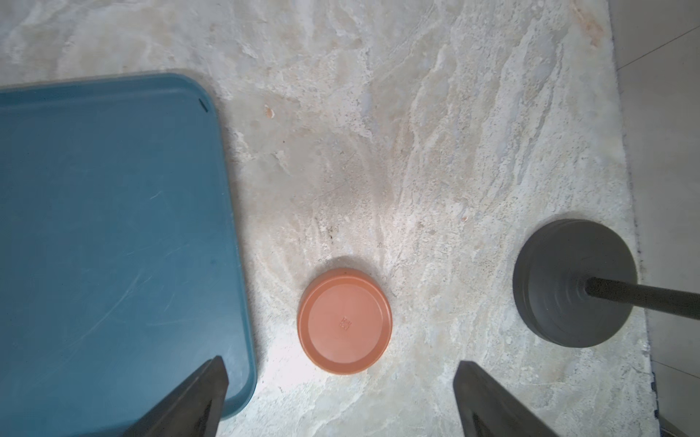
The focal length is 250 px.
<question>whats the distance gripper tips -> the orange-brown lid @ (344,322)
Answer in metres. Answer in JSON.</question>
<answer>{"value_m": 0.114}</answer>
